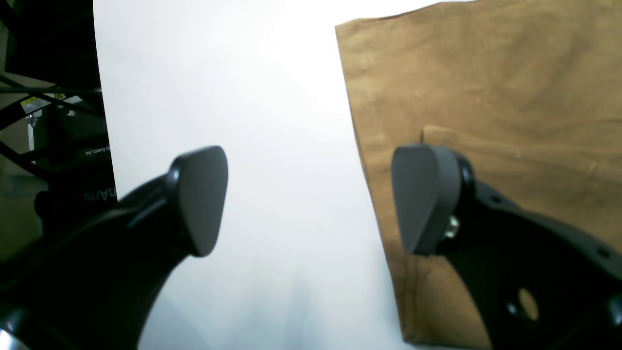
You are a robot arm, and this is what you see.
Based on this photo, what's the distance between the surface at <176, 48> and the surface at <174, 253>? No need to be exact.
about 26 centimetres
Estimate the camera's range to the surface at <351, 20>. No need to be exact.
about 21 centimetres
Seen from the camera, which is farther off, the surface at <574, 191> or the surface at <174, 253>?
the surface at <574, 191>
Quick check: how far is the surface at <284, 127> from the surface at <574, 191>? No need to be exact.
about 22 centimetres
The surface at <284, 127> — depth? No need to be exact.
about 23 centimetres
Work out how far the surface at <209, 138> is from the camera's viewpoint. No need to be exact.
about 26 centimetres
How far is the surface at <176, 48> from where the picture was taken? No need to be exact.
about 27 centimetres
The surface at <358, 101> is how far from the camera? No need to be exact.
about 21 centimetres
